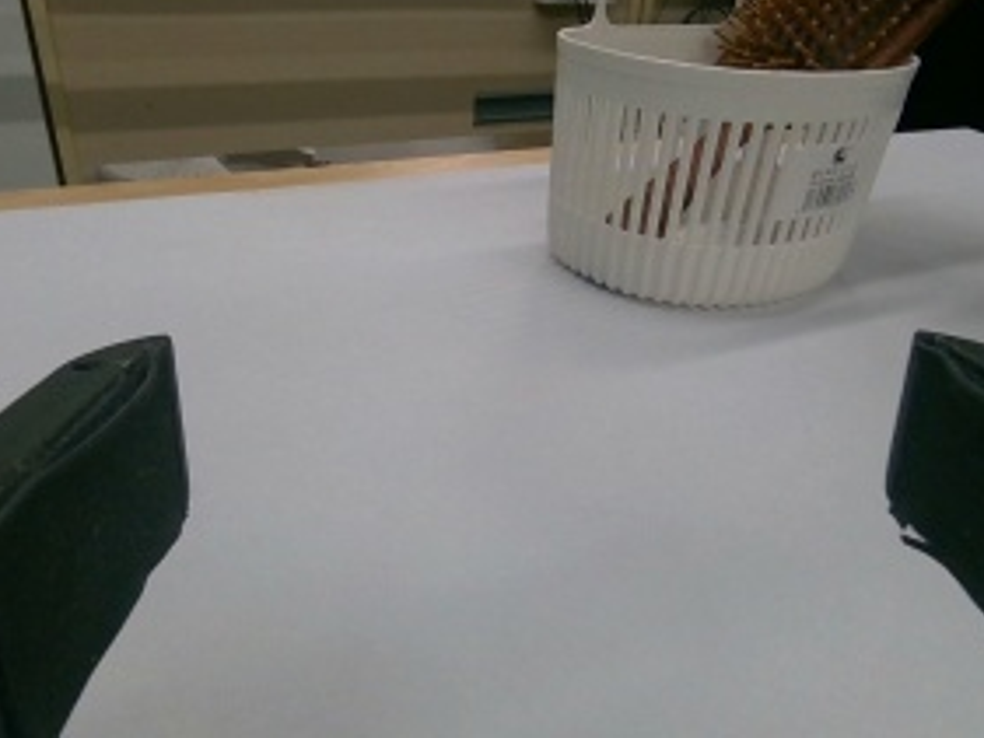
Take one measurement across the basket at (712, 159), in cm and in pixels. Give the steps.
Actual span: about 14.0 cm
Edge pixels: (557, 58), (872, 176)
Span in pixels = sqrt((872 - 557)^2 + (176 - 58)^2) = 336 px
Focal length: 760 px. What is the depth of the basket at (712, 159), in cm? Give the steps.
Distance = focal length * actual span / span in pixels = 760 * 14.0 / 336 = 31.7 cm
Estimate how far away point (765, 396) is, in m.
0.272
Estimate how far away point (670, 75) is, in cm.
28.0
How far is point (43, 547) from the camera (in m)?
0.065
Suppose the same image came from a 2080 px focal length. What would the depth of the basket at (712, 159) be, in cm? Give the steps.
Distance = focal length * actual span / span in pixels = 2080 * 14.0 / 336 = 86.7 cm
